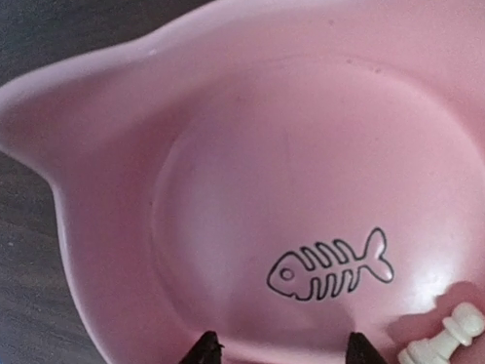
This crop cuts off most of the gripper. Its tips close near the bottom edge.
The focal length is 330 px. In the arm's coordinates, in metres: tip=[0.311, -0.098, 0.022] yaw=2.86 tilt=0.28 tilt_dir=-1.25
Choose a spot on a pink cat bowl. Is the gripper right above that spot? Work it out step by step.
Pink cat bowl: at (320, 159)
Where the gripper would land: (286, 339)
Offset right in the picture: about 0.008 m
Offset up in the picture: about 0.058 m
Picture right, in the arm's axes = (cos(yaw), sin(yaw)) = (cos(2.86), sin(2.86)) = (-0.961, 0.278)
Picture up, in the arm's axes = (-sin(yaw), cos(yaw)) = (-0.278, -0.961)
Move = offset right * picture right + offset up * picture up = 0.008 * (-0.961, 0.278) + 0.058 * (-0.278, -0.961) = (-0.024, -0.054) m
Target = tip + move = (0.311, -0.098) + (-0.024, -0.054) = (0.287, -0.152) m
Length of the move = sqrt((-0.024)^2 + (-0.054)^2) = 0.059 m
Lined up (within 0.02 m)? 0.059 >= 0.02, so no
